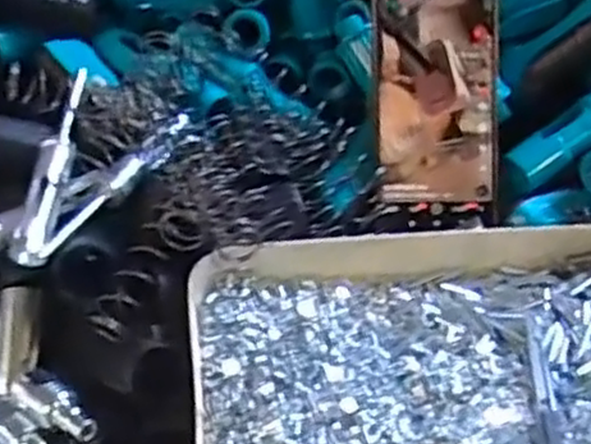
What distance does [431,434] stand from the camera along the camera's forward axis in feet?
1.28

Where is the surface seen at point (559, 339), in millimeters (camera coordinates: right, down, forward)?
(146, 65, 451)

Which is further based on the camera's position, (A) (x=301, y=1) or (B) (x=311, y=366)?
(A) (x=301, y=1)

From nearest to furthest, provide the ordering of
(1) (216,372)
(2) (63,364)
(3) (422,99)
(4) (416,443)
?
(4) (416,443)
(1) (216,372)
(2) (63,364)
(3) (422,99)

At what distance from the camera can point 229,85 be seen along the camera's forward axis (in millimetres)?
545

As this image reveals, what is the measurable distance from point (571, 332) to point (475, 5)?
0.21 metres

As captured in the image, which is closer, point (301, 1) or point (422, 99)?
point (422, 99)

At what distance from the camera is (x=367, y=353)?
455mm

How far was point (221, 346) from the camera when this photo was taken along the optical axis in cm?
44.3

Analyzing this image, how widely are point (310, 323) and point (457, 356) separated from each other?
0.08 m

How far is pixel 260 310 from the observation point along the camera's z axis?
1.529 feet

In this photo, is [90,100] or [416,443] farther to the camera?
[90,100]

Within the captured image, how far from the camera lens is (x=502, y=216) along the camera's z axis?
523 millimetres

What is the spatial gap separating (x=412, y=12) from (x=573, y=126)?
0.402 ft

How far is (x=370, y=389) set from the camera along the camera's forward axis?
1.373 feet

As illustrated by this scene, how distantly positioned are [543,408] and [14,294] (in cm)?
29.7

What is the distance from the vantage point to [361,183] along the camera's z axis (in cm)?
50.2

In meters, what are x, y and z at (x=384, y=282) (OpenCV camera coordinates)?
(0.053, 0.036, 0.496)

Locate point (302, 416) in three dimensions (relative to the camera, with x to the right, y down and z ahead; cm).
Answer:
(0.3, 9.3, 39.7)

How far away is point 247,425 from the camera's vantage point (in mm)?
394

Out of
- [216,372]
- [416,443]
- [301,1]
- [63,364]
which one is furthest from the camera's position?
[301,1]

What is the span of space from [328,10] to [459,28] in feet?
0.33

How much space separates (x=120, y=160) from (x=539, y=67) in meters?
0.27
